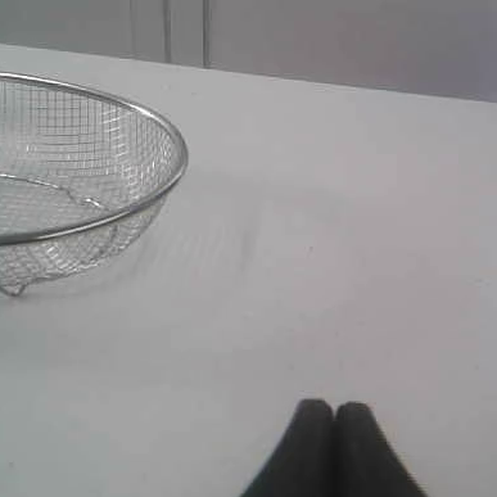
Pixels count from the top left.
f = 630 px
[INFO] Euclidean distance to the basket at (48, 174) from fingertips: 44 centimetres
